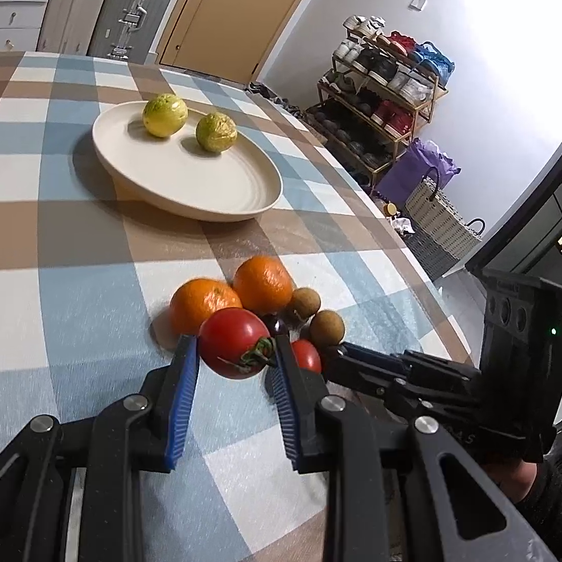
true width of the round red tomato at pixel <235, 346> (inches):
1.1
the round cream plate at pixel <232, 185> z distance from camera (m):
0.309
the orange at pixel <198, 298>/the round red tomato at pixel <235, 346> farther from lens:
orange
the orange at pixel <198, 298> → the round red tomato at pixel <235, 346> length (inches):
2.1
